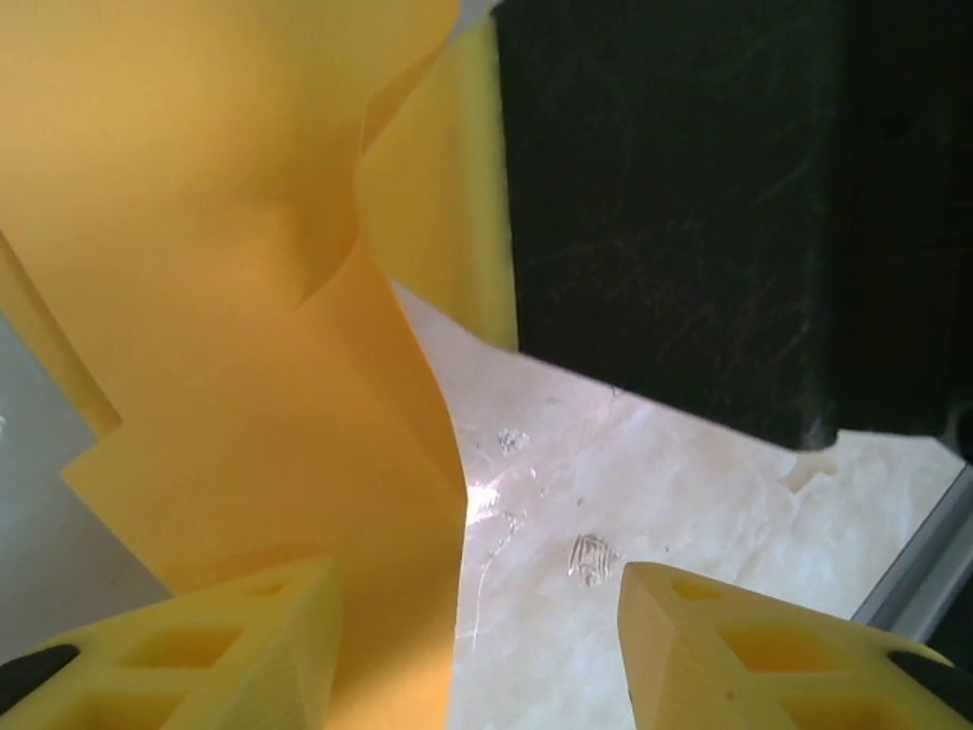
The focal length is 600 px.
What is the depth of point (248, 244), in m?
0.112
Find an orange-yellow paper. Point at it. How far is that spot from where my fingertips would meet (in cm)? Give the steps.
Where the fingertips would meet: at (481, 588), depth ≈ 9.4 cm
Orange-yellow paper: at (190, 280), depth ≈ 10.7 cm
Forward = object depth - fingertip depth = 10.7 - 9.4 = 1.3 cm
Right of the fingertips ≈ -5.2 cm
Down from the fingertips ≈ -5.0 cm
Total distance = √(forward² + right² + down²) = √(1.3² + (-5.2)² + (-5.0)²) = 7.3 cm
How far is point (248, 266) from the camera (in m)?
0.112
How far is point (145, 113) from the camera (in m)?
0.101
